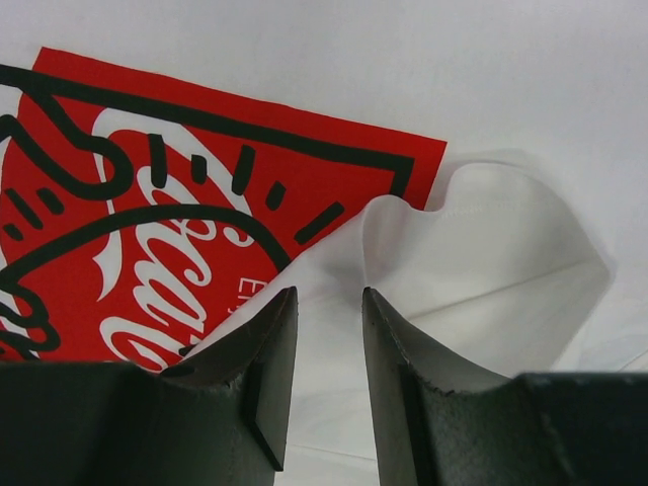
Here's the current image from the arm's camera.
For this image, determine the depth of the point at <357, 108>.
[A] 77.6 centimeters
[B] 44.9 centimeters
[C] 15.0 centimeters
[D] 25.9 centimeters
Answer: [C]
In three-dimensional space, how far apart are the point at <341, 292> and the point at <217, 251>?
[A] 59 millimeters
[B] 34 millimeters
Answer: [A]
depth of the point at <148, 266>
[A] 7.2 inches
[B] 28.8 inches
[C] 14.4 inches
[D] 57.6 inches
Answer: [A]
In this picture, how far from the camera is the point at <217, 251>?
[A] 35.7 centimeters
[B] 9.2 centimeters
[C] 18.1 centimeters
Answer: [C]
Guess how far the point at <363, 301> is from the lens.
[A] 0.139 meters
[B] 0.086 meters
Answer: [A]
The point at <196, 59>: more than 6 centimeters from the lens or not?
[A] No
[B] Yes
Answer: [B]
